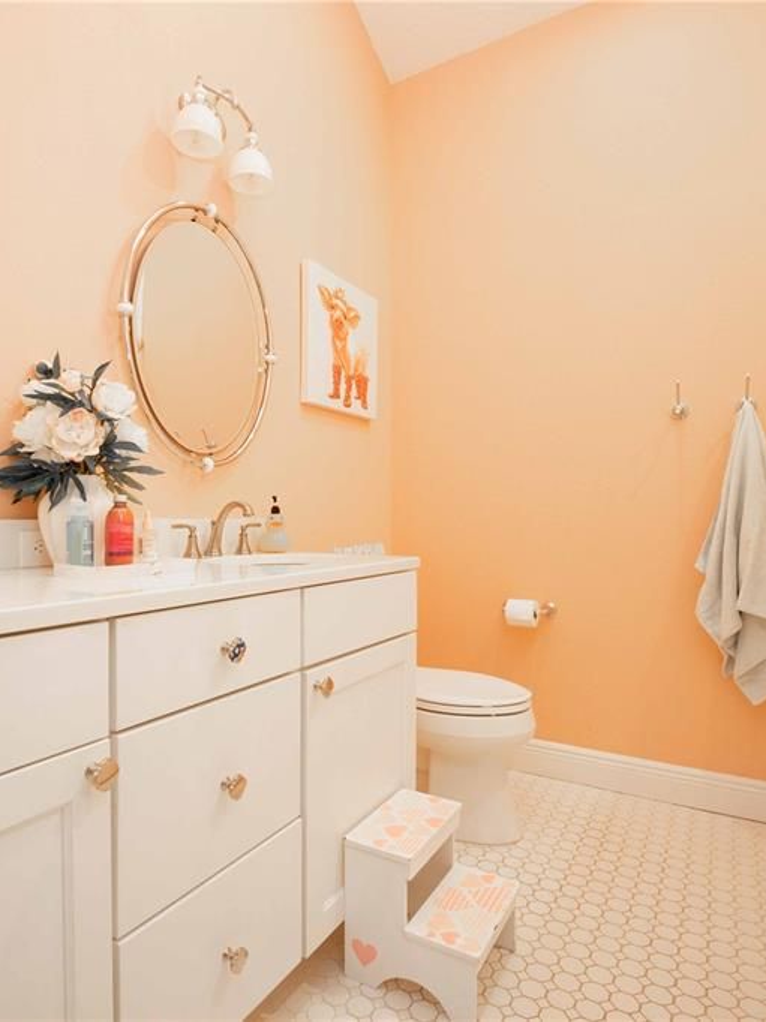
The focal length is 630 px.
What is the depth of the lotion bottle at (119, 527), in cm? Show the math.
Edge pixels: (119, 497), (119, 565)
Actual size ≈ 12.4 cm
Size in pixels = 565 - 497 = 68 px
Depth = focal length * actual size / size in pixels = 630 * 12.4 / 68 = 114.9 cm
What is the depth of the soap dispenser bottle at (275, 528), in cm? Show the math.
Edge pixels: (273, 496), (273, 553)
Actual size ≈ 16.2 cm
Size in pixels = 553 - 496 = 57 px
Depth = focal length * actual size / size in pixels = 630 * 16.2 / 57 = 179.1 cm
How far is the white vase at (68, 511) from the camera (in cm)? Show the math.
Edge pixels: (82, 476), (81, 565)
Actual size ≈ 16.6 cm
Size in pixels = sqrt((82 - 81)^2 + (565 - 476)^2) = 89 px
Depth = focal length * actual size / size in pixels = 630 * 16.6 / 89 = 117.5 cm
